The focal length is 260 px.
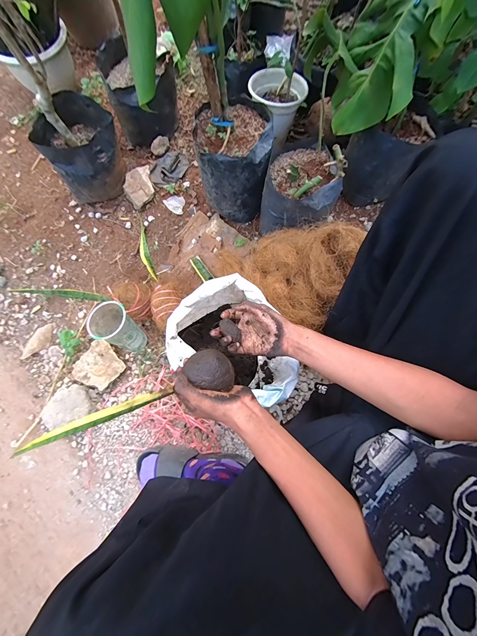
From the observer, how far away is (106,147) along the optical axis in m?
0.677

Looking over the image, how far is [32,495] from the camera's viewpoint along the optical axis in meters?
0.609

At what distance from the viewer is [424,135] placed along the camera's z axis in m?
0.615

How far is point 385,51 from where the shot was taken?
19.16 inches

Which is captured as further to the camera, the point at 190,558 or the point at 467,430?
the point at 467,430

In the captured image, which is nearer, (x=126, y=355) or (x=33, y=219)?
(x=126, y=355)

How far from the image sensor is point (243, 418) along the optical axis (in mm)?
333

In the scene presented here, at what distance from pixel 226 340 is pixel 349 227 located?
375 mm

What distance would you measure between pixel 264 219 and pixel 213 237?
0.161 metres

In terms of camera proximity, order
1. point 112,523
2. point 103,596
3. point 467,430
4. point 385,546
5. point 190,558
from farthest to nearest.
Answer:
1. point 112,523
2. point 467,430
3. point 385,546
4. point 190,558
5. point 103,596

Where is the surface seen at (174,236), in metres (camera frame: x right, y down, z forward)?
(-0.193, -0.246, 0.775)

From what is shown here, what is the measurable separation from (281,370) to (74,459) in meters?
0.548

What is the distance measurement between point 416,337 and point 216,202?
58.7 centimetres

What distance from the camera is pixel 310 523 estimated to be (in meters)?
0.292

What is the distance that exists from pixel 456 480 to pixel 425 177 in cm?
29.7

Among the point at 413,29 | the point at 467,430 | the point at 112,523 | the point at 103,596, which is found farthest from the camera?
the point at 112,523

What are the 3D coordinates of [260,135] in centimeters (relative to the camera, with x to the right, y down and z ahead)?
(5.1, -42.5, 60.1)

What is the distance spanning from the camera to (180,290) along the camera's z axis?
0.728 meters

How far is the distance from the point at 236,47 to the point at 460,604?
44.54 inches

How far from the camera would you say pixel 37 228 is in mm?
802

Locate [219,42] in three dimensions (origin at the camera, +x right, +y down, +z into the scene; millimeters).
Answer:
(-33, -481, 448)

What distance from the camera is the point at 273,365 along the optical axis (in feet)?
1.689

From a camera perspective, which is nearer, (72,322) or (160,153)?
(72,322)
